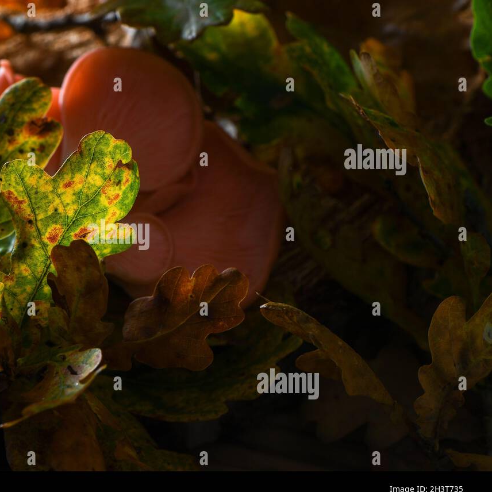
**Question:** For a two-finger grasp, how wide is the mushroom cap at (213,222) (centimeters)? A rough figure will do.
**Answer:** 8 centimeters

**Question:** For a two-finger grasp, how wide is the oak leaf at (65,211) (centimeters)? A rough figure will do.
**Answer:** 5 centimeters

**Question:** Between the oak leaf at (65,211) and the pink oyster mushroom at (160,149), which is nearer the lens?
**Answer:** The oak leaf

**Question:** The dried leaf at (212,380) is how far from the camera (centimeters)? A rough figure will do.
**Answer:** 39 centimeters

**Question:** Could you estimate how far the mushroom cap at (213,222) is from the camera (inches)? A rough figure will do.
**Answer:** 17 inches

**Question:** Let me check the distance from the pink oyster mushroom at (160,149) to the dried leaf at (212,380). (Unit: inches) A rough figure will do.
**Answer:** 4 inches

